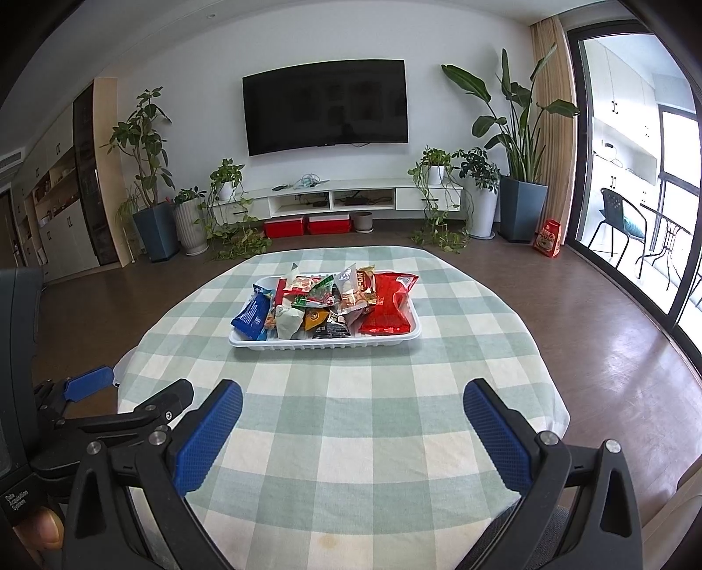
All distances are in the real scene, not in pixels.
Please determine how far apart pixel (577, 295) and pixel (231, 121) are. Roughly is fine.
2.92 m
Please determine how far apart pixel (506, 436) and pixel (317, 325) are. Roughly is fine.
0.33 m
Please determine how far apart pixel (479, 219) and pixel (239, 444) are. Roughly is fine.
2.16 m
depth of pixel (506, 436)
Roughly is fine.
0.07 m
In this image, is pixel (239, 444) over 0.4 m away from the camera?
nope
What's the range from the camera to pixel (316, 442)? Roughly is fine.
0.25 m
